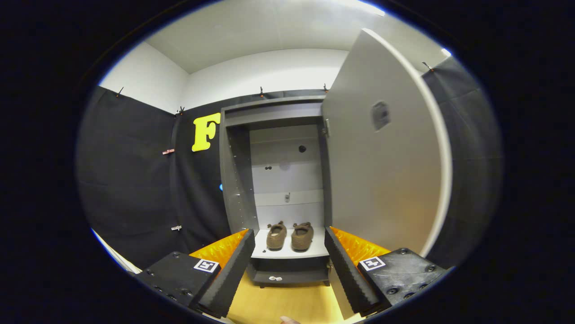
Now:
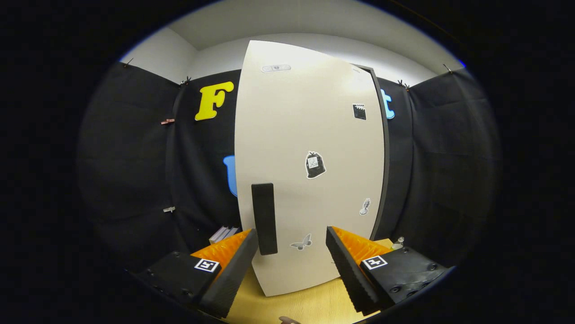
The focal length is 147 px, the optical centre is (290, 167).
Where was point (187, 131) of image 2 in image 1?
[186, 160]
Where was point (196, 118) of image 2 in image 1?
[193, 149]
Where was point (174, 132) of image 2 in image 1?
[175, 162]
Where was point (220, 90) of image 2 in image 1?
[211, 121]
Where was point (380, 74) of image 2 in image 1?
hidden
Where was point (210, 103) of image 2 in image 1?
[204, 135]
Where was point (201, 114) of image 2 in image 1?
[196, 145]
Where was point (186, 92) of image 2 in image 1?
[181, 122]
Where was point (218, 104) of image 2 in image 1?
[210, 136]
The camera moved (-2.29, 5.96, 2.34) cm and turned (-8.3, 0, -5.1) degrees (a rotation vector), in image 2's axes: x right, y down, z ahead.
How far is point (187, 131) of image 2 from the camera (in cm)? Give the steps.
Match in image 1: (186, 160)
Lens distortion: too large to triangulate
Depth: about 81.1 cm
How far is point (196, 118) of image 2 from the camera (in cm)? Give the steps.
Match in image 1: (193, 149)
Lens distortion: too large to triangulate
Depth: about 80.5 cm
